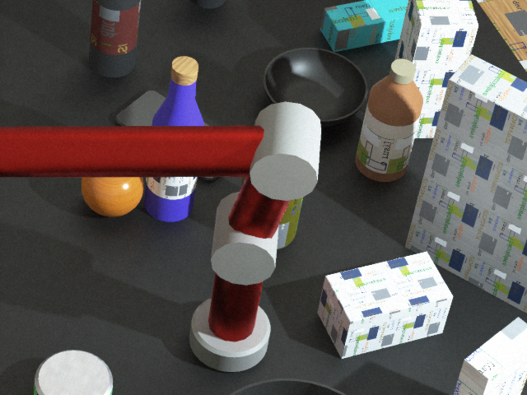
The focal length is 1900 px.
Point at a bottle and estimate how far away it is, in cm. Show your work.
Location: (389, 124)
Edge pixels: (364, 114), (417, 126)
Size in the image = sqrt((417 - 364)^2 + (126 - 114)^2) = 54 px
Physical size: about 6.5 cm
Distance = focal length * physical size / size in the image = 1900 * 6.5 / 54 = 228.7 cm
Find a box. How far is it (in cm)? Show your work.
Location: (384, 304)
Edge pixels: (321, 320), (447, 288)
Size in the image = sqrt((447 - 321)^2 + (320 - 288)^2) = 130 px
Physical size: about 15.0 cm
Distance = focal length * physical size / size in the image = 1900 * 15.0 / 130 = 219.2 cm
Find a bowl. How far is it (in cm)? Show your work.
Location: (317, 83)
Edge pixels: (270, 62), (362, 105)
Size in the image = sqrt((362 - 270)^2 + (105 - 62)^2) = 102 px
Physical size: about 13.1 cm
Distance = focal length * physical size / size in the image = 1900 * 13.1 / 102 = 244.0 cm
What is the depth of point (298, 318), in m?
2.199
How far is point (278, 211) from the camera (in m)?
1.964
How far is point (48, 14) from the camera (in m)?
2.498
